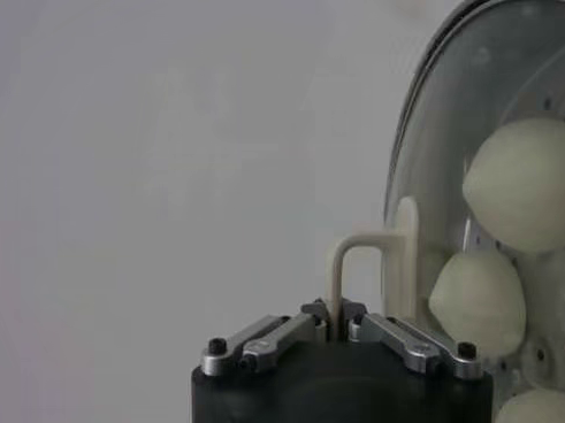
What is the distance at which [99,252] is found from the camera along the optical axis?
1.688 feet

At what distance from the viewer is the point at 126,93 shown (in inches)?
19.80

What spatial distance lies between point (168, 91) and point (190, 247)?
0.672 feet

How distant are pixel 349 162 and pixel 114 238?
1.061 feet

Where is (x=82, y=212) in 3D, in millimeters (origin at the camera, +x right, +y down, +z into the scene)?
(-257, 1, 513)

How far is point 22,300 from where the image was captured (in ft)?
1.710

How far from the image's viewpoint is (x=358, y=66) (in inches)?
19.22

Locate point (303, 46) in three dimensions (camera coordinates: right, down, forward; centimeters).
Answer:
(2.8, -21.4, 49.0)

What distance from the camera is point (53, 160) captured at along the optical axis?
0.510m

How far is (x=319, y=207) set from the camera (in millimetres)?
509

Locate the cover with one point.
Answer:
(488, 68)

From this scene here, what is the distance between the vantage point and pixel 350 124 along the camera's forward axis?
49.7 centimetres

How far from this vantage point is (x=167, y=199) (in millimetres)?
513

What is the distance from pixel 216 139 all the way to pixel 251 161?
0.053 meters

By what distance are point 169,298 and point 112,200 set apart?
0.148 m
